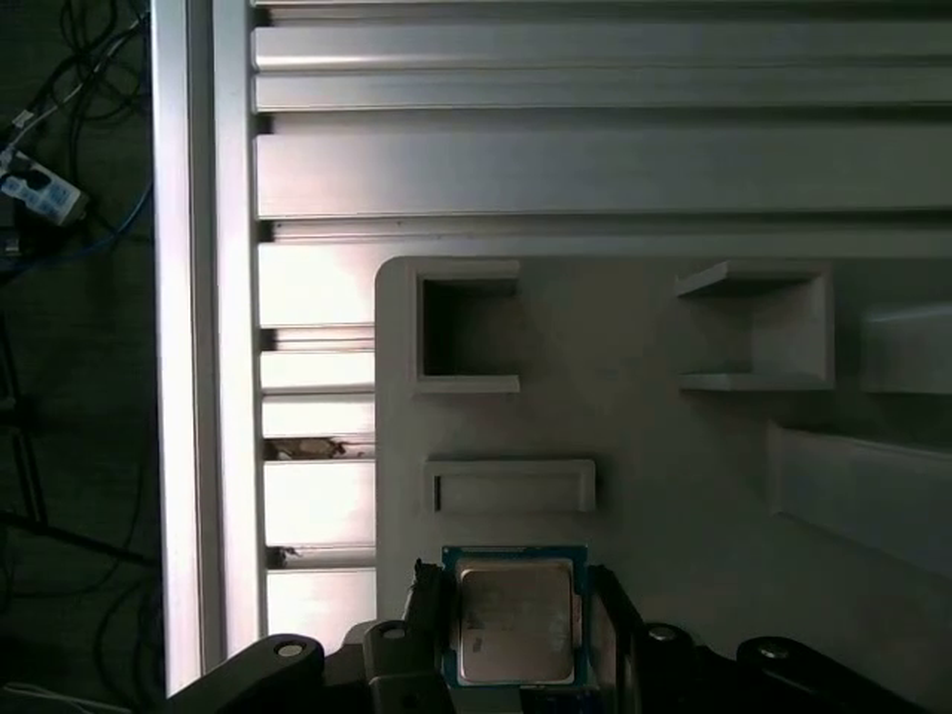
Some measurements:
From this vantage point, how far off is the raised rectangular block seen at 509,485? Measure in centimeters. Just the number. 19.9
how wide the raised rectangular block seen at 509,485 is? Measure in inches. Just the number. 0.7
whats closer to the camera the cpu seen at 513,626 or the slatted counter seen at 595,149 cpu
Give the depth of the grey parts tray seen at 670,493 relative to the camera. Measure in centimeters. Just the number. 21.0
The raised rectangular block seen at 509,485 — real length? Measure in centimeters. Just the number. 5.7
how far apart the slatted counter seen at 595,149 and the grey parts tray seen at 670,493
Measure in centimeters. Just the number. 12.8
